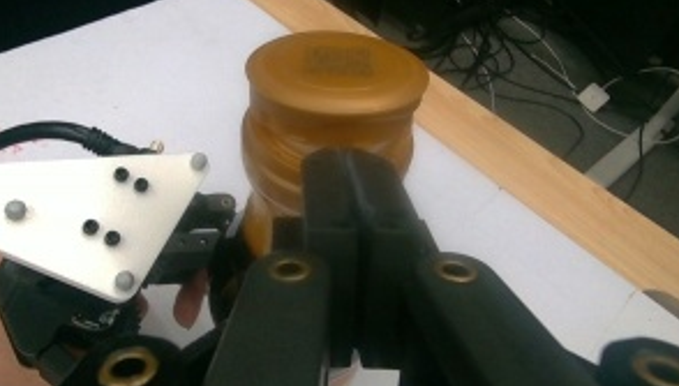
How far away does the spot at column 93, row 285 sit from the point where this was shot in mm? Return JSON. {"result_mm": 136}
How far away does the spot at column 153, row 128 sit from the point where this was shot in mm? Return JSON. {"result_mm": 412}
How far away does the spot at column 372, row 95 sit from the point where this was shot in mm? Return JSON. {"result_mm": 108}
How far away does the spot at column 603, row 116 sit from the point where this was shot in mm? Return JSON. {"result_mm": 1657}
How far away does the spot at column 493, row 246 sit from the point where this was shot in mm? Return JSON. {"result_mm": 393}
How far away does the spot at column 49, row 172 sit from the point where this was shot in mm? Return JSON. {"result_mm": 137}
